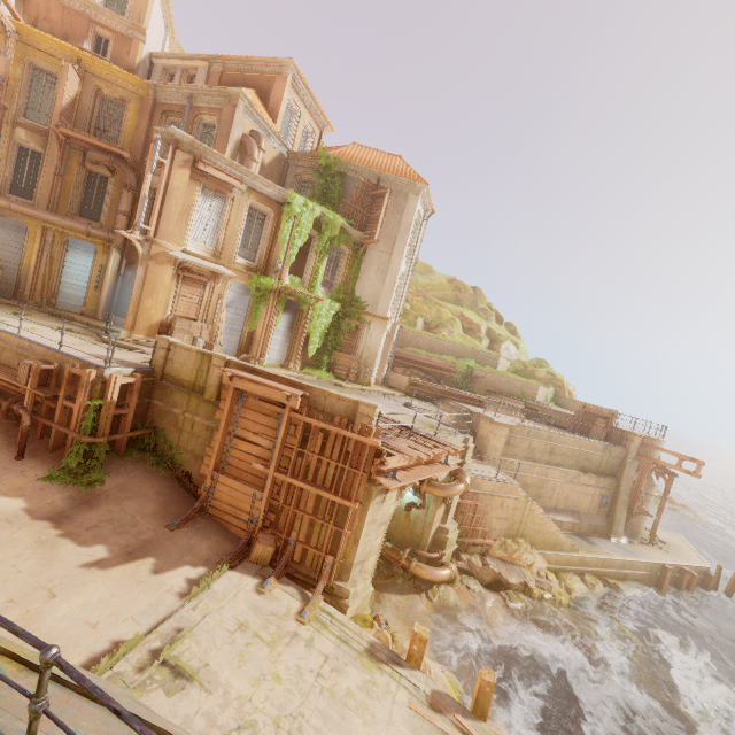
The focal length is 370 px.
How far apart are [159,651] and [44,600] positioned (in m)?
2.53

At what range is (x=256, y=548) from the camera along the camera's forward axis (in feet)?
33.5

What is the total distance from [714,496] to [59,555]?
95.3 metres

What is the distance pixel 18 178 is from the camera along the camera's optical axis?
1894 centimetres

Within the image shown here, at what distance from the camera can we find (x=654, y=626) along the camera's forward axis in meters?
19.6

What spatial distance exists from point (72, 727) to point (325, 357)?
18670 millimetres

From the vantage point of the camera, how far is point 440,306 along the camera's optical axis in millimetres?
38344

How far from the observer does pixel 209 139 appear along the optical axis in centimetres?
1947

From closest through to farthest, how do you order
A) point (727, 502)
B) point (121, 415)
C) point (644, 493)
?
point (121, 415) < point (644, 493) < point (727, 502)

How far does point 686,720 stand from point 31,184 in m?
36.8

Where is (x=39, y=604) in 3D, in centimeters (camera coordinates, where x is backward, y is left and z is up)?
(-720, 642, -465)

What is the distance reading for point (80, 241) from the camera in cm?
2003

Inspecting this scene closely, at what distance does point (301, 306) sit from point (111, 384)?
11701 mm

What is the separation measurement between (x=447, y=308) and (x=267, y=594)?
108ft

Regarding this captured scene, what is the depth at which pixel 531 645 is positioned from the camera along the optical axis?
14.7 metres

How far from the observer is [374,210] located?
22.5 m

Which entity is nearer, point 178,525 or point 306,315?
point 178,525

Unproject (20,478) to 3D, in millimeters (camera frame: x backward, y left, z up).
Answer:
(-9930, 9387, -2994)

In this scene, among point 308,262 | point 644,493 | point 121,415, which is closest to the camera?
point 121,415

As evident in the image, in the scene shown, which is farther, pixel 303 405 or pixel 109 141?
pixel 109 141

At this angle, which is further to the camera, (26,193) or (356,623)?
(26,193)

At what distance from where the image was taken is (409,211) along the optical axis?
22.8m

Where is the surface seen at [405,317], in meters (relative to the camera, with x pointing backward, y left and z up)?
(-33.00, -3.45, 4.49)
